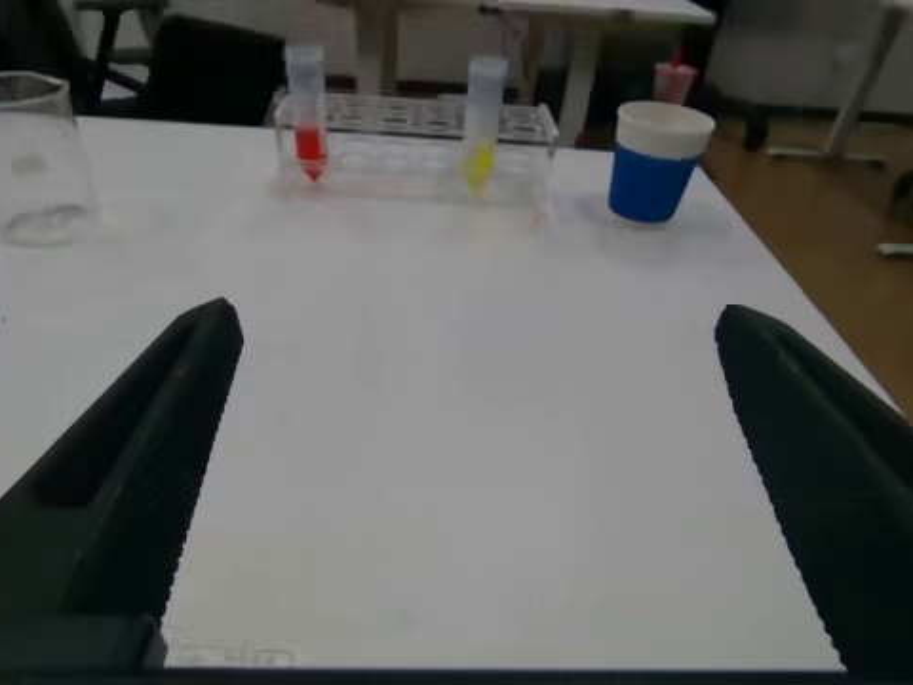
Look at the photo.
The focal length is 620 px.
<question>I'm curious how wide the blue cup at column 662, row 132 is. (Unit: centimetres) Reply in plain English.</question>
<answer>The width of the blue cup at column 662, row 132 is 6.4 centimetres.</answer>
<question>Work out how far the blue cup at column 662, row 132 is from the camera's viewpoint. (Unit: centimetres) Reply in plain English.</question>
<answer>The blue cup at column 662, row 132 sits 48.2 centimetres from the camera.</answer>
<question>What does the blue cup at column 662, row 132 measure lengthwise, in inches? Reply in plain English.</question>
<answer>The maximum extent of the blue cup at column 662, row 132 is roughly 4.0 inches.</answer>
